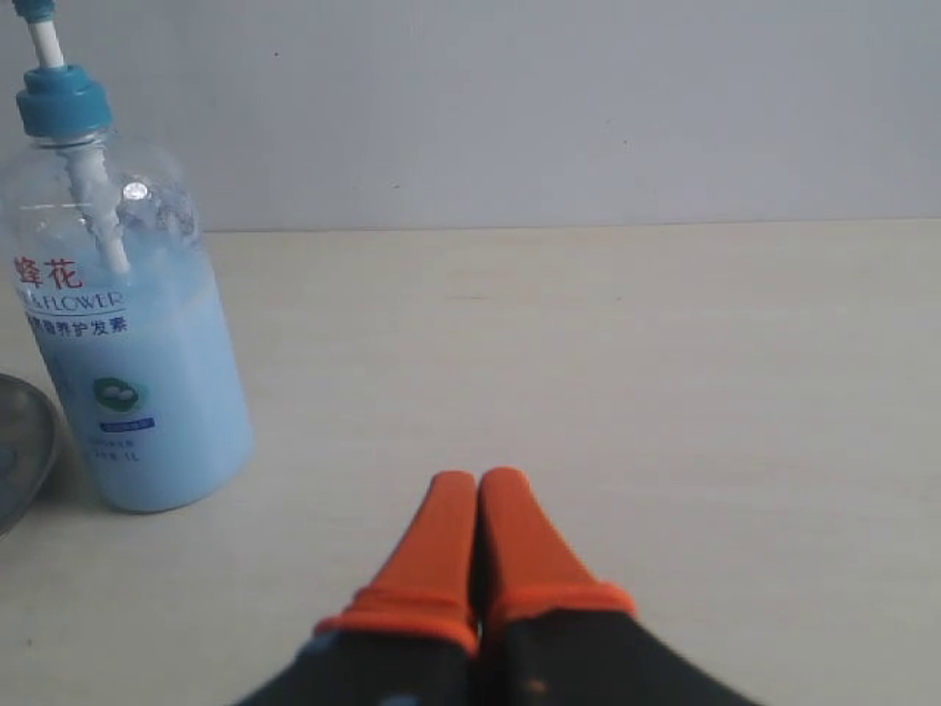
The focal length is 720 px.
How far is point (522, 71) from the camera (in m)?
0.610
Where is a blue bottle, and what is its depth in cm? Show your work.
Pixel: (134, 339)
Edges: (32, 70), (205, 496)
Size in pixels = √((205 − 32)² + (496 − 70)²) = 460 px
True size ≈ 22.0 cm
Distance = focal length × true size ÷ size in pixels = 720 × 22.0 ÷ 460 = 34.4 cm
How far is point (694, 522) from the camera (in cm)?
36.2
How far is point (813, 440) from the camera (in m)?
0.409
